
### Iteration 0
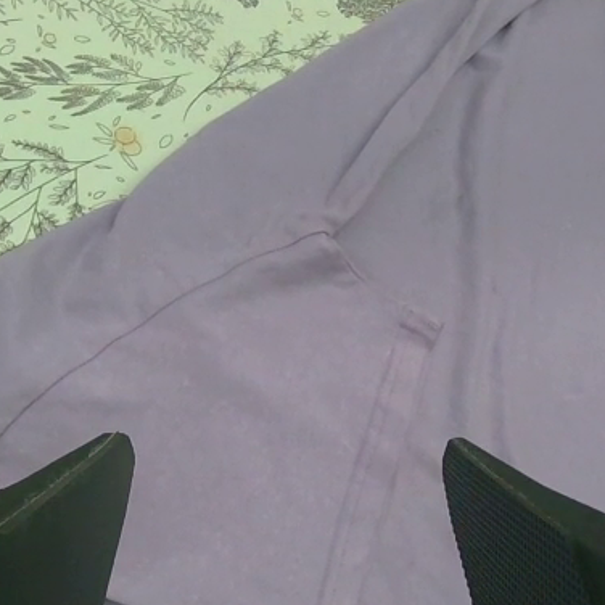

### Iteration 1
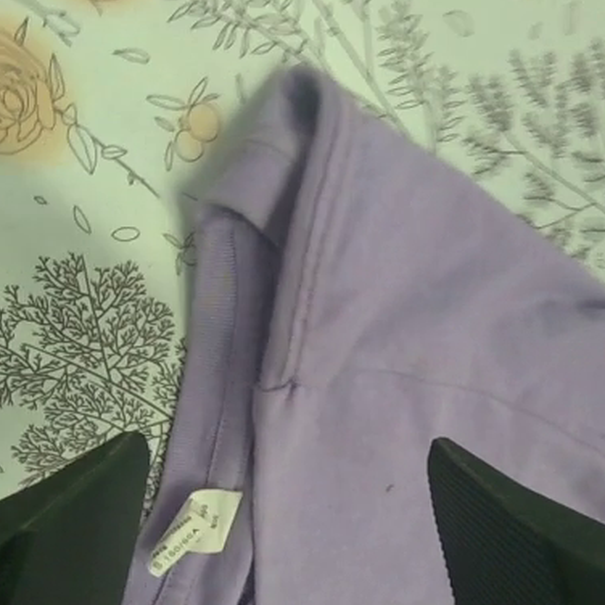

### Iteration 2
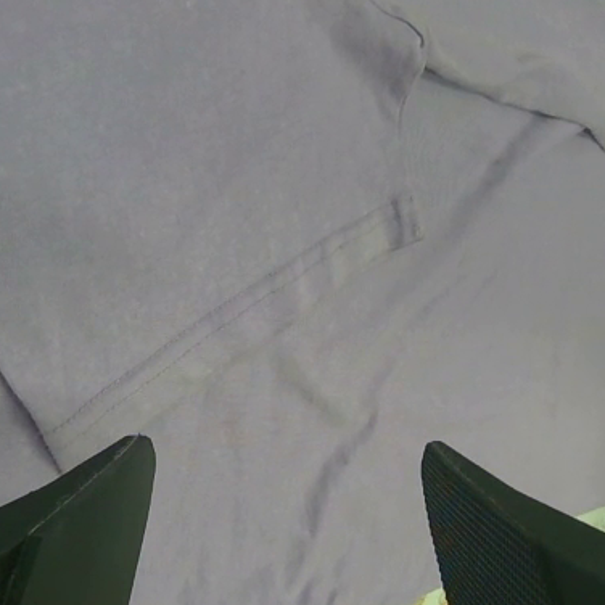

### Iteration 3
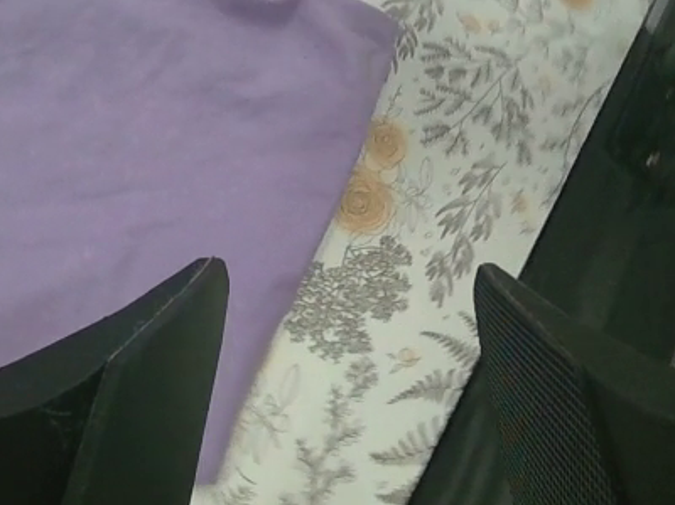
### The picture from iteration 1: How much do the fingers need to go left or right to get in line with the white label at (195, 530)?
left 3.0 cm

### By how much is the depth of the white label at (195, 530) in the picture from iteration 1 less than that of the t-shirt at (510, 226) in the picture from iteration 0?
17.3 cm

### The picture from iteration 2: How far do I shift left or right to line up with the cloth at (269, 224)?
left 0.6 cm

